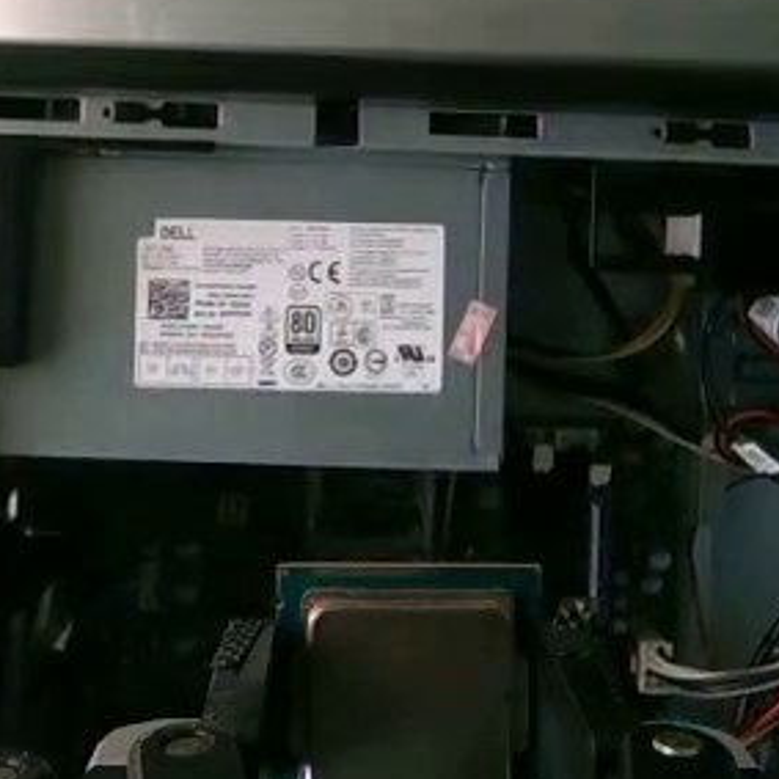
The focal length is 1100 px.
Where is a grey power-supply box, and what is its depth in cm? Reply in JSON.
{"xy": [224, 315], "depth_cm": 27.6}
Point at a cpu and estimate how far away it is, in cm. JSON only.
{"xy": [408, 697], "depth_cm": 15.1}
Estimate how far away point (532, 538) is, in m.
0.414
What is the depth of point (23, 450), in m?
0.274
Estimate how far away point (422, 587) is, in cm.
15.3
